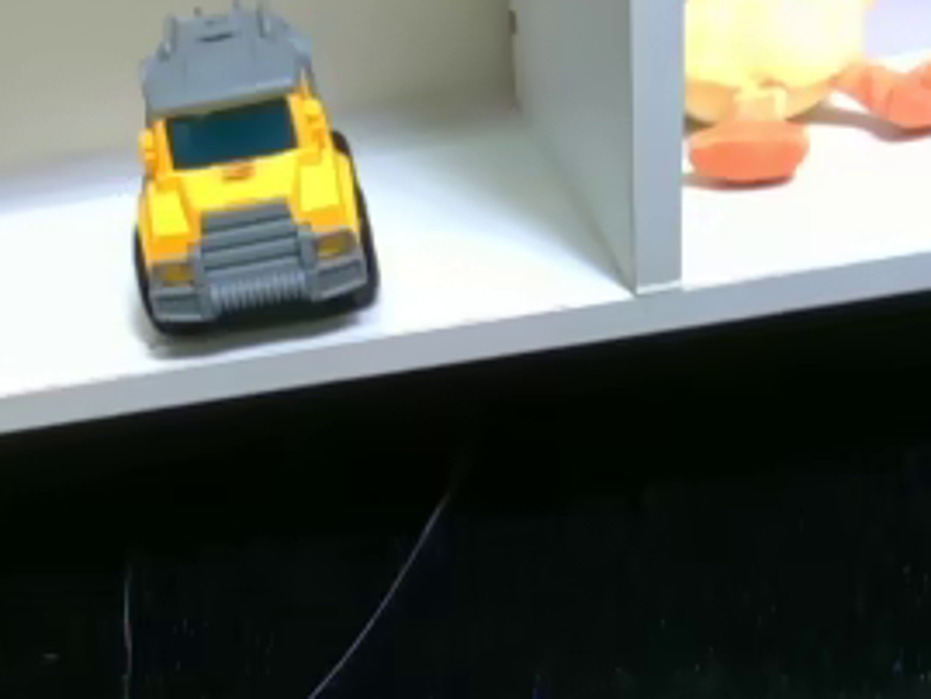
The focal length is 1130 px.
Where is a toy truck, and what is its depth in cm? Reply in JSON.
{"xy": [250, 247], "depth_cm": 28.6}
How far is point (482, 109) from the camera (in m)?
0.44
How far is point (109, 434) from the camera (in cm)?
47.0
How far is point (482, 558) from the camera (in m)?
0.36
